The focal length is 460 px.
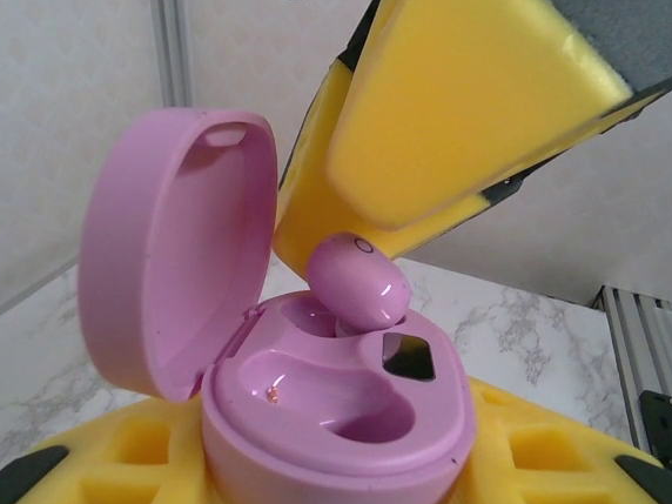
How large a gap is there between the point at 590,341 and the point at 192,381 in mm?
636

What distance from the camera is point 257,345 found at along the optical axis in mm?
72

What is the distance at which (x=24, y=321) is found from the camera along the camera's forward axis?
52.5 centimetres

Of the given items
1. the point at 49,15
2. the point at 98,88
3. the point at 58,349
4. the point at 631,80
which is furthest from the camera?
the point at 98,88

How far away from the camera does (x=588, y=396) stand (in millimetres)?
509

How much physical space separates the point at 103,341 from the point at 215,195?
36 mm

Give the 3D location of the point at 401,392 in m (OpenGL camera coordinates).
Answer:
(0.009, -0.020, -0.064)

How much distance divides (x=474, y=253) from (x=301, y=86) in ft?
1.237

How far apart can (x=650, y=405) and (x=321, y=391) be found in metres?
0.571

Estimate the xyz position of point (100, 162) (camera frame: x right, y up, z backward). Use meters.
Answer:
(-0.340, 0.129, -0.659)

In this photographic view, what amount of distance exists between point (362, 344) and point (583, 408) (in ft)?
1.707

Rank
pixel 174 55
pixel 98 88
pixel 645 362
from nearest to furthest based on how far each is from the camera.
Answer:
pixel 645 362, pixel 98 88, pixel 174 55

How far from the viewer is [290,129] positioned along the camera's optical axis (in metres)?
0.743

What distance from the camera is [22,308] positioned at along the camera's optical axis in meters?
0.543

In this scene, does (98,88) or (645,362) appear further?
(98,88)

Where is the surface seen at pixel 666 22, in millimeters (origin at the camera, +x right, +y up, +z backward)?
(45, 31, -63)

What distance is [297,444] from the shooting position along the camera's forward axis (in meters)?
0.051

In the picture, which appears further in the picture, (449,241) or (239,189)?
(449,241)

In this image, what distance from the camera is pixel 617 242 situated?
65.6cm

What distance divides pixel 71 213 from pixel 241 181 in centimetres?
64.7

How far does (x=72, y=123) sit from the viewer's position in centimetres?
59.5

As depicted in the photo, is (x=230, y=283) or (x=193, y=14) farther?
(x=193, y=14)

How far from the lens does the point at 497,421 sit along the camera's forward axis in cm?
6.6
